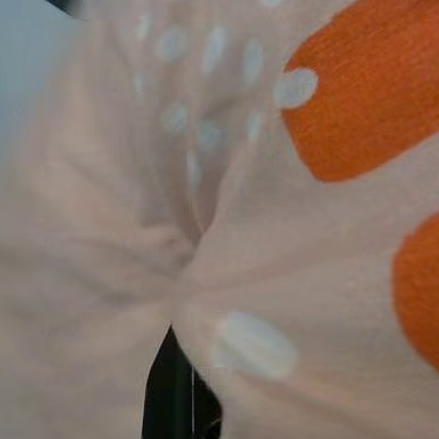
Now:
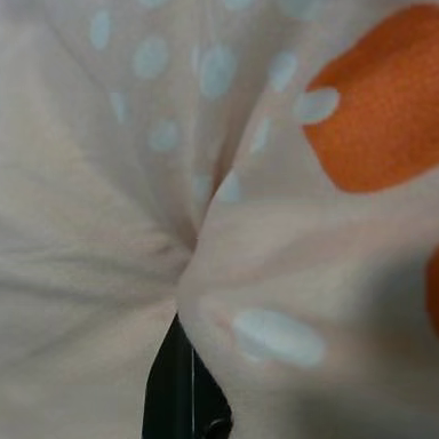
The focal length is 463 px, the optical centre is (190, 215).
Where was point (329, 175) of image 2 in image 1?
moved
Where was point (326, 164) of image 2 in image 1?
moved
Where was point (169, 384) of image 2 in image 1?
on the gripper
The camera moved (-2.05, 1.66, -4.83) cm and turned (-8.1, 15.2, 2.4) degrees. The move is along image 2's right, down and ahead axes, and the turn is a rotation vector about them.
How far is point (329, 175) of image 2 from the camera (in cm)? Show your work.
In image 1: it moved, so can't triangulate
Estimated depth ≈ 6.1 cm
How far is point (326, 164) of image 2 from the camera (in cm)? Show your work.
In image 1: it moved, so can't triangulate
Estimated depth ≈ 6.1 cm
